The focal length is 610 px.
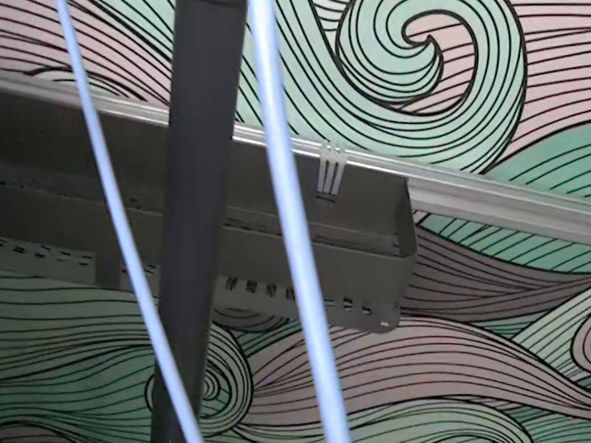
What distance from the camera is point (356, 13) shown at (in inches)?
18.82

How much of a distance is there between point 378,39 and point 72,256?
27.3cm

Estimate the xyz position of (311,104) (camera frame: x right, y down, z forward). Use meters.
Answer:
(0.018, -0.090, 0.517)

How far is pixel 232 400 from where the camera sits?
0.680 metres

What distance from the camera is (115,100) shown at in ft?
1.699

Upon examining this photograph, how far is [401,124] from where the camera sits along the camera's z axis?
0.518 m

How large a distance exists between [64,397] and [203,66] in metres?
0.584

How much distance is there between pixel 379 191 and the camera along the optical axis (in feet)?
1.663

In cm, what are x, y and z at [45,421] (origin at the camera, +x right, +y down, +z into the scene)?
(-27.7, 21.4, 70.5)

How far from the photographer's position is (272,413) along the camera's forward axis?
68.7cm

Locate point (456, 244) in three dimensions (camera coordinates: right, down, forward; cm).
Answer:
(15.9, 2.2, 57.1)

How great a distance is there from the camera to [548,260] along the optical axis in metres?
0.570

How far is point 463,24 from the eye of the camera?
0.474m

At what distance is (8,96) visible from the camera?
48.8cm
